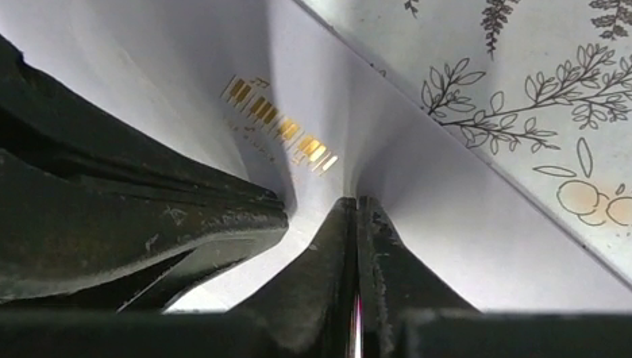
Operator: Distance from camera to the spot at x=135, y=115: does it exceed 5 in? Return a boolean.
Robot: True
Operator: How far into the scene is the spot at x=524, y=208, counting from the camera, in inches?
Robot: Around 5.3 in.
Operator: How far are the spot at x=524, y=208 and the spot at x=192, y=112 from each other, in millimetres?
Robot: They're about 90 mm apart.
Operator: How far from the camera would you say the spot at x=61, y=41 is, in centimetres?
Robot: About 16.6 cm from the camera.
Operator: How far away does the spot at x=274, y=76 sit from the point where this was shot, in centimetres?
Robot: Somewhere near 14.2 cm.
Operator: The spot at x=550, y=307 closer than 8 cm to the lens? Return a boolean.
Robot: False
